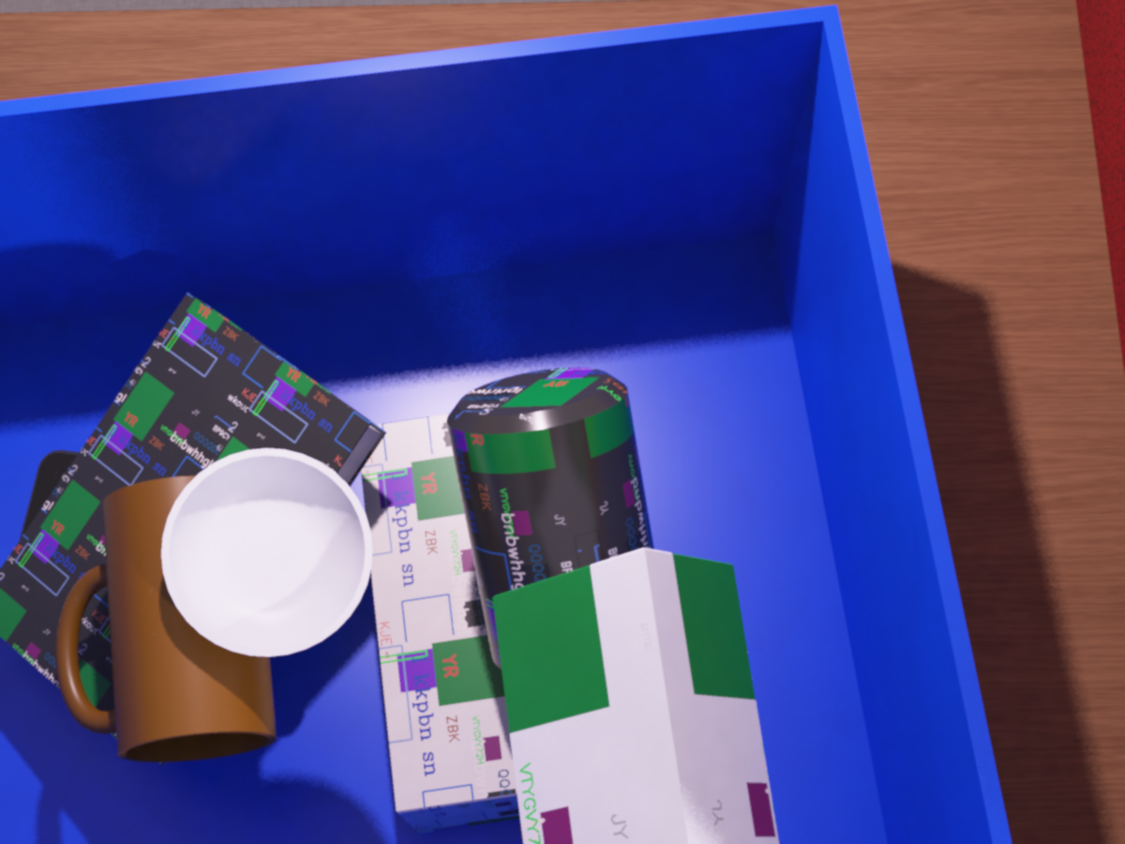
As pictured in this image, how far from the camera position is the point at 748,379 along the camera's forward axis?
105.3 cm

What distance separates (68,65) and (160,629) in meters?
0.412

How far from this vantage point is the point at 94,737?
3.239 feet

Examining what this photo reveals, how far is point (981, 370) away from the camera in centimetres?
105.9

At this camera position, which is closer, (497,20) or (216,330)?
(216,330)

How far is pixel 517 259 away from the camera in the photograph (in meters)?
1.067

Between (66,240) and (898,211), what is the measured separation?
0.439m

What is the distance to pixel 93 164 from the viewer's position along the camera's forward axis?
911mm

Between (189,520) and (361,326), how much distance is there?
0.789 ft

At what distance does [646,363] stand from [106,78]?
0.344 meters

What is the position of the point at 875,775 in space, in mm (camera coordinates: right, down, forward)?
(153, 172, 980)

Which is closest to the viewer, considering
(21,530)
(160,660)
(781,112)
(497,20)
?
(160,660)

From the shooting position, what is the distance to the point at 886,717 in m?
0.934

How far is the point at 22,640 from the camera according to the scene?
3.110 ft

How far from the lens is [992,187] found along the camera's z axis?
3.596 ft

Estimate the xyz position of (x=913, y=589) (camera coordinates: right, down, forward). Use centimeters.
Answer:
(14.7, 7.0, 83.9)

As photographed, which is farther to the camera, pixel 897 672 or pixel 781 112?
pixel 781 112
